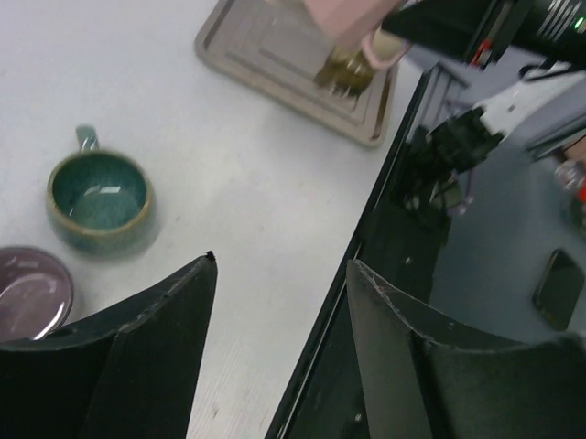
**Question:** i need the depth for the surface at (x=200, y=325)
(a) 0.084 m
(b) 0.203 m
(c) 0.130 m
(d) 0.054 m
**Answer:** c

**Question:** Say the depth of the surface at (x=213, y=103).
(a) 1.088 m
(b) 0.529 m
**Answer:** b

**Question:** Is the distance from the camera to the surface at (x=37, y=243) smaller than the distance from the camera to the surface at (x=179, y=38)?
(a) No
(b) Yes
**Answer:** b

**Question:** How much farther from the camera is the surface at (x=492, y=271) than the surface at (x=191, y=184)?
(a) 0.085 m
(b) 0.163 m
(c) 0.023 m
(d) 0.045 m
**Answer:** b

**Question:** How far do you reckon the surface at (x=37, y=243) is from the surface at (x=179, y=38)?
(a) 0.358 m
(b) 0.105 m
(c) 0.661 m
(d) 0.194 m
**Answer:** a

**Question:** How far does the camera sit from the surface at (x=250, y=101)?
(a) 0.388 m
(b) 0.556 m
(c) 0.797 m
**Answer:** b

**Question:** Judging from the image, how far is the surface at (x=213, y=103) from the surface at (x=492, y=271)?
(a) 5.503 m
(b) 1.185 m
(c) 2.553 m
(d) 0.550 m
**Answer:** d

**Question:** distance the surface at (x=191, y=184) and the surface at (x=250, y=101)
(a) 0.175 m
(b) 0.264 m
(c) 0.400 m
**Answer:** a

